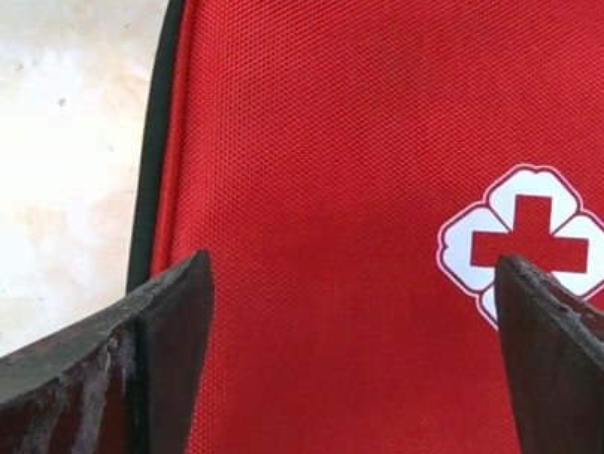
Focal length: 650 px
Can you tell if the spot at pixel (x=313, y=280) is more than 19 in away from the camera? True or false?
False
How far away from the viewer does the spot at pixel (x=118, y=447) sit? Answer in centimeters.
~10 cm
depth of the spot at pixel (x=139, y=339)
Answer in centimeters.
~10 cm
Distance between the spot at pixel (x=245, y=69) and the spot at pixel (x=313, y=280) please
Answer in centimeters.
~7 cm
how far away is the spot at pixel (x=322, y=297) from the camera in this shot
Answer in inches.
~8 in
